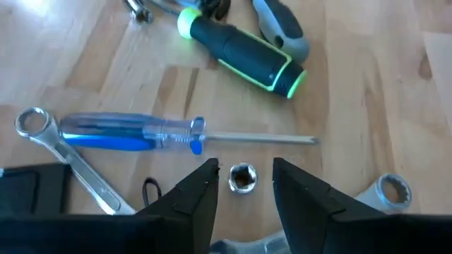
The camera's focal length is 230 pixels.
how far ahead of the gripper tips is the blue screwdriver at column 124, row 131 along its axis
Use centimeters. Looks like 3.7 cm.
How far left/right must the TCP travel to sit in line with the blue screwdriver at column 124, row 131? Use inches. Estimate: 2.9 in left.
